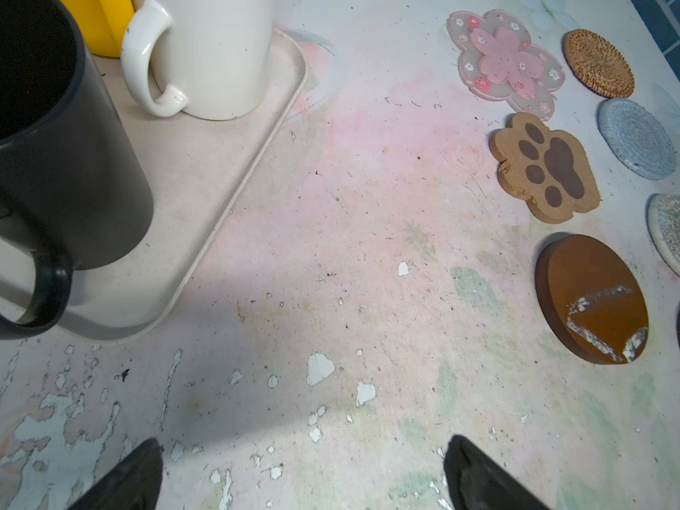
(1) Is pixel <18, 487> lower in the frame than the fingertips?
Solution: Yes
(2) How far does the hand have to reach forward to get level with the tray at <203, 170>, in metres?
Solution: About 0.156 m
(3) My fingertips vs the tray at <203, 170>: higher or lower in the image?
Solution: Lower
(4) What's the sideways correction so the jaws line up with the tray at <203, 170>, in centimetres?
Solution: 7.2 cm to the left
